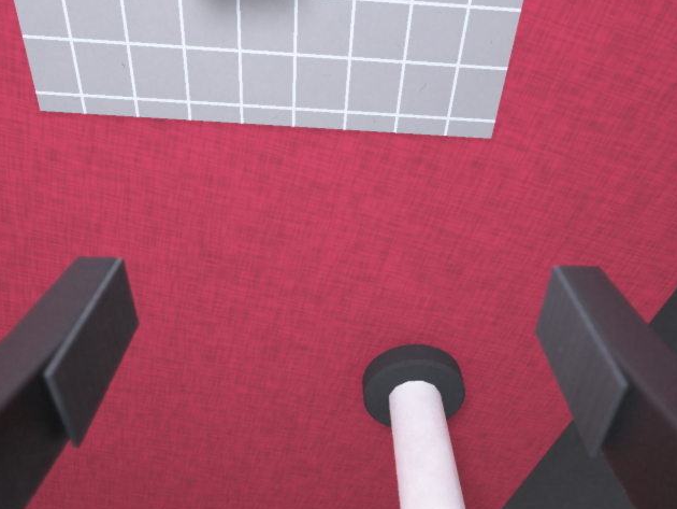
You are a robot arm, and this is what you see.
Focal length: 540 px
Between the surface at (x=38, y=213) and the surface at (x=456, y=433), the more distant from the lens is the surface at (x=456, y=433).
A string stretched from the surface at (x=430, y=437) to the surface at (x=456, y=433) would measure 5.3 inches.
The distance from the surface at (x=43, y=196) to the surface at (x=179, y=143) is 4.4 inches.
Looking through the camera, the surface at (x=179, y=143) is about 14.4 inches away.
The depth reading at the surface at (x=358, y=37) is 12.9 inches.
